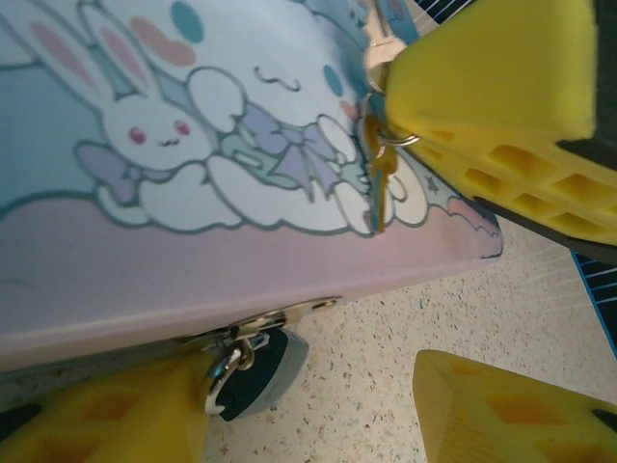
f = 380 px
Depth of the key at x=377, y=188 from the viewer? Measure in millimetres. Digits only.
75

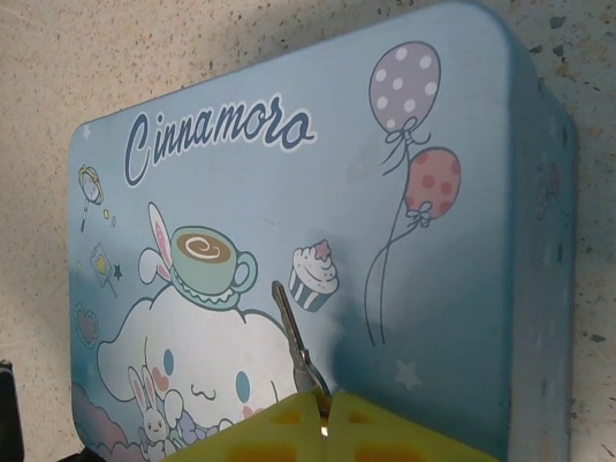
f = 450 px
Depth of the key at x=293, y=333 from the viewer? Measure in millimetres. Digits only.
100

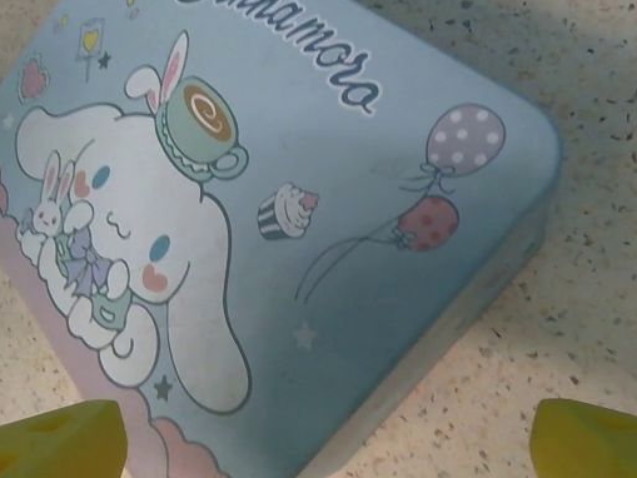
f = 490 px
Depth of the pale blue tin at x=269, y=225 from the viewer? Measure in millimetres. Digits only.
120

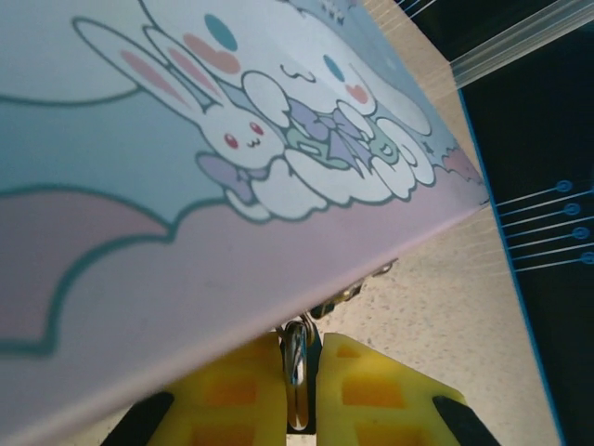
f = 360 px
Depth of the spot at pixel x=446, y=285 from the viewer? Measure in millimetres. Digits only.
334

